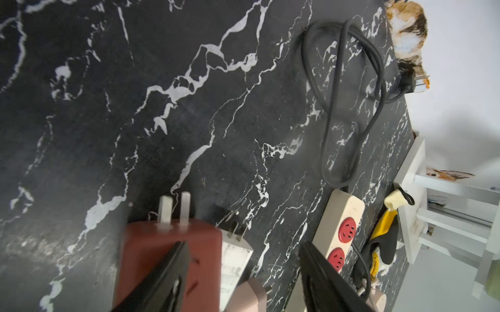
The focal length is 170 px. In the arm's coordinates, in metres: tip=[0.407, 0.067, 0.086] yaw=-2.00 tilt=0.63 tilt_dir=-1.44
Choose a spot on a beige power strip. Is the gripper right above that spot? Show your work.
Beige power strip: pixel (332, 241)
Going straight down, the gripper lands at: (200, 200)
Error right in the picture ≈ 0.181 m
Error up in the picture ≈ -0.092 m
Picture right, in the arm's axes = (cos(yaw), sin(yaw)) = (cos(-2.00), sin(-2.00)) = (-0.416, -0.909)
Picture up, in the arm's axes = (-sin(yaw), cos(yaw)) = (0.909, -0.416)
Move = error right × picture right + error up × picture up = 0.181 × (-0.416, -0.909) + (-0.092) × (0.909, -0.416) = (-0.159, -0.126) m
Target = tip + move = (0.407, 0.067) + (-0.159, -0.126) = (0.248, -0.059) m
Distance to move = √((-0.159)² + (-0.126)²) = 0.203 m
Lined up (within 0.02 m)? 0.203 ≥ 0.02, so no
